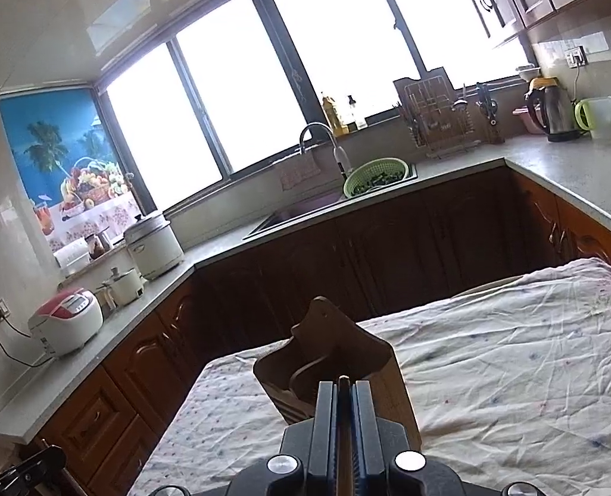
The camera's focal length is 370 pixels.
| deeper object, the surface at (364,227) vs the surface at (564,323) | the surface at (364,227) |
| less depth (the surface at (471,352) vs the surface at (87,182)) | the surface at (471,352) |
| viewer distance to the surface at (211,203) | 2.22 metres |
